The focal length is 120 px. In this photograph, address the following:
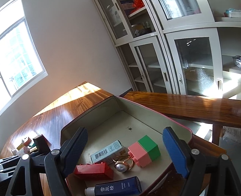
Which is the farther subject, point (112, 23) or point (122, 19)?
point (112, 23)

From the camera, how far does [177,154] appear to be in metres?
0.072

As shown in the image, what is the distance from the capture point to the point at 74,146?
0.082m

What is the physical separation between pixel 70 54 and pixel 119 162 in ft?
4.684

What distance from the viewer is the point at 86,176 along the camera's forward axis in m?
0.162

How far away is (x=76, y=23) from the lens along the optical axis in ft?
3.946

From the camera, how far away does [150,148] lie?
0.522 ft

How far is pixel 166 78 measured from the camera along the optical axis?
1.058 metres

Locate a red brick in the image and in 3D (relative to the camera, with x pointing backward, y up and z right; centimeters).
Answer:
(94,171), at (-15.5, -11.7, -4.3)

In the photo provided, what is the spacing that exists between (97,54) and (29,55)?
3.166ft

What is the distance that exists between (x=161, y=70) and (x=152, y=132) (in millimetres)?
952

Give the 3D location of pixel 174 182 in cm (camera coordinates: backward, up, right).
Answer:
(-12.0, -12.2, 7.6)

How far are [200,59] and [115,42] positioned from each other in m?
1.114

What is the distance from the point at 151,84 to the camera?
137.9cm

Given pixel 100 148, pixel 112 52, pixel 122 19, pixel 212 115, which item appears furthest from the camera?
pixel 112 52

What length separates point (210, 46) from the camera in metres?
0.526

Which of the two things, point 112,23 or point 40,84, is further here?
point 112,23

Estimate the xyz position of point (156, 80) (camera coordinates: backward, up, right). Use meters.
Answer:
(-1.323, 0.206, 0.425)
